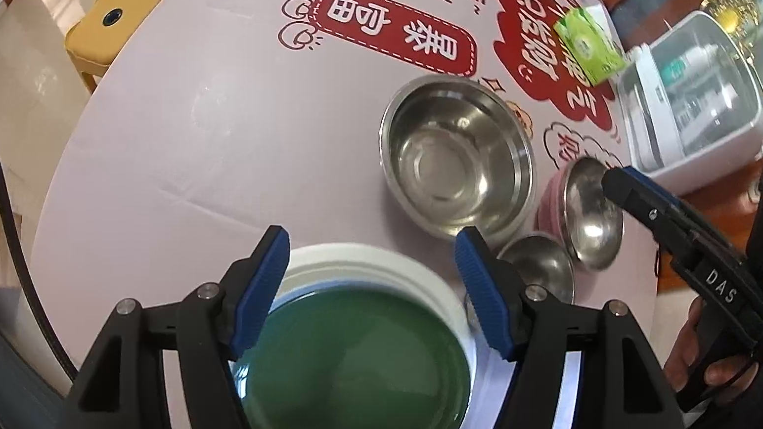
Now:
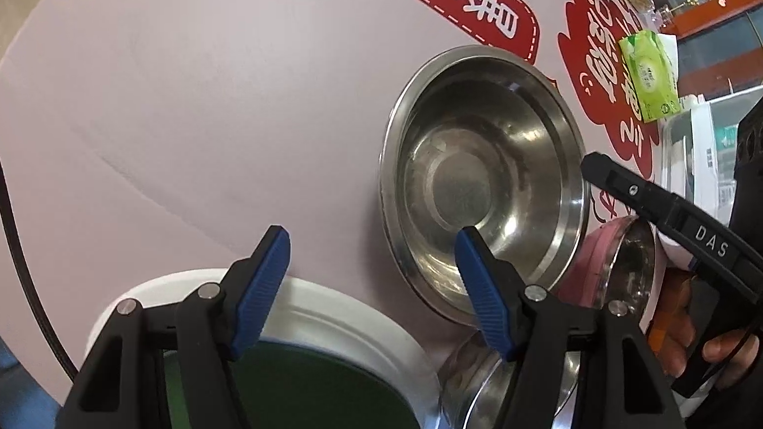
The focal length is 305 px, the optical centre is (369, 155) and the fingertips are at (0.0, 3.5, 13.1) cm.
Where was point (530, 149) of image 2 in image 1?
[481, 132]
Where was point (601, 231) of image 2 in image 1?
[557, 173]
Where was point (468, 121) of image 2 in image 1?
[432, 125]
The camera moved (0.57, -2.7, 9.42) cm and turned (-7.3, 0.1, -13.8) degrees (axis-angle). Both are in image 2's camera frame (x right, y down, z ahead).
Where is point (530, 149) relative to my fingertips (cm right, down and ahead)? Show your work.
In image 1: (481, 132)
Lens distortion: too large to triangulate
Depth ≈ 18.5 cm
Right of the camera ≈ 10.9 cm
Down from the camera ≈ -0.4 cm
Offset = (right, down, depth) - fingertips = (10.9, -0.4, 18.5) - (0.0, 3.5, 13.1) = (10.9, -3.9, 5.4) cm
Would closing now pinch that exact spot? no
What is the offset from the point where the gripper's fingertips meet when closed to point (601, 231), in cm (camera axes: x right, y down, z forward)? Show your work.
In image 1: (557, 173)
Lens distortion: too large to triangulate
Depth ≈ 17.5 cm
Right of the camera ≈ 17.4 cm
Down from the camera ≈ 5.7 cm
Offset = (right, down, depth) - fingertips = (17.4, 5.7, 17.5) - (0.0, 3.5, 13.1) = (17.4, 2.2, 4.4) cm
Would closing now pinch that exact spot? no
